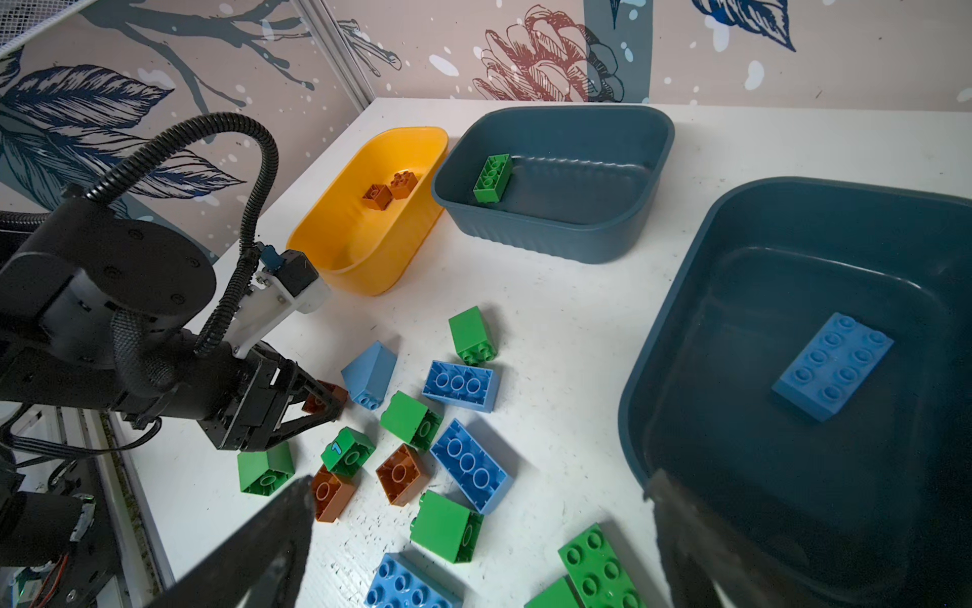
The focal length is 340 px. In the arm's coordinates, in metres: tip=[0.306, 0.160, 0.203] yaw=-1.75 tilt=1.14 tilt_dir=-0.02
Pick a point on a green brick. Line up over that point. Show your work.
Green brick: pixel (605, 587)
Spot straight below the gripper: (566, 539)
Error right in the picture ≈ 0.021 m
Error up in the picture ≈ -0.024 m
Picture right, in the arm's axes = (cos(yaw), sin(yaw)) = (cos(-1.75), sin(-1.75)) = (-0.178, -0.984)
Picture up, in the arm's axes = (-sin(yaw), cos(yaw)) = (0.984, -0.178)
Move = error right · picture right + error up · picture up = 0.021 · (-0.178, -0.984) + (-0.024) · (0.984, -0.178) = (-0.027, -0.016) m
New position = tip + move = (0.306, 0.160) + (-0.027, -0.016) = (0.279, 0.144) m
Length of the move = √((-0.027)² + (-0.016)²) = 0.031 m
Lined up to begin with (within 0.02 m)? 0.031 ≥ 0.02, so no
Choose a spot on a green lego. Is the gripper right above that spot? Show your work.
Green lego: pixel (447, 524)
Spot straight below the gripper: (566, 539)
Error right in the picture ≈ -0.080 m
Error up in the picture ≈ 0.010 m
Picture right, in the arm's axes = (cos(yaw), sin(yaw)) = (cos(-1.75), sin(-1.75)) = (-0.178, -0.984)
Picture up, in the arm's axes = (-sin(yaw), cos(yaw)) = (0.984, -0.178)
Move = error right · picture right + error up · picture up = -0.080 · (-0.178, -0.984) + 0.010 · (0.984, -0.178) = (0.024, 0.077) m
New position = tip + move = (0.306, 0.160) + (0.024, 0.077) = (0.330, 0.237) m
Length of the move = √(0.024² + 0.077²) = 0.081 m
Lined up (within 0.02 m)? 0.081 ≥ 0.02, so no
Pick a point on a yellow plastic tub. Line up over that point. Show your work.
Yellow plastic tub: pixel (369, 262)
Spot straight below the gripper: (566, 539)
Error right in the picture ≈ -0.174 m
Error up in the picture ≈ 0.242 m
Picture right, in the arm's axes = (cos(yaw), sin(yaw)) = (cos(-1.75), sin(-1.75)) = (-0.178, -0.984)
Picture up, in the arm's axes = (-sin(yaw), cos(yaw)) = (0.984, -0.178)
Move = error right · picture right + error up · picture up = -0.174 · (-0.178, -0.984) + 0.242 · (0.984, -0.178) = (0.269, 0.128) m
New position = tip + move = (0.306, 0.160) + (0.269, 0.128) = (0.575, 0.288) m
Length of the move = √(0.269² + 0.128²) = 0.298 m
Lined up to begin with (within 0.02 m)? 0.298 ≥ 0.02, so no
